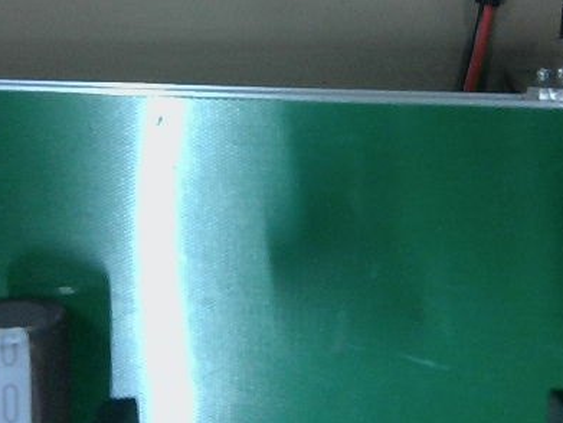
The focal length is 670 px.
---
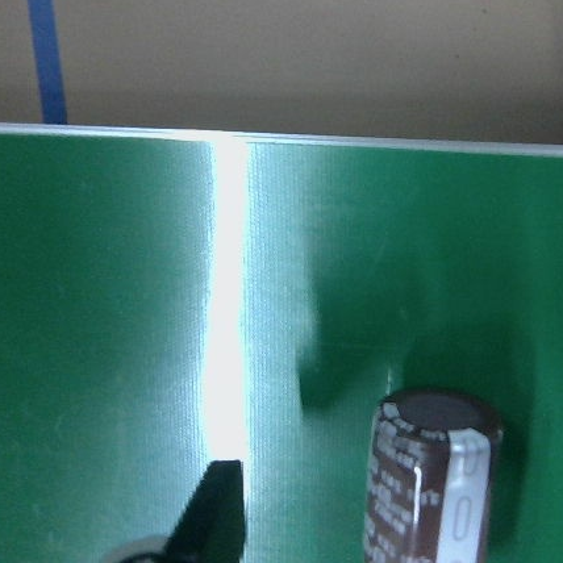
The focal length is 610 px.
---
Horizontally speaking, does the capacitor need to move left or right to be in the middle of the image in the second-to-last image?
Right.
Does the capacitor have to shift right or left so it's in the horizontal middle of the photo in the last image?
Left.
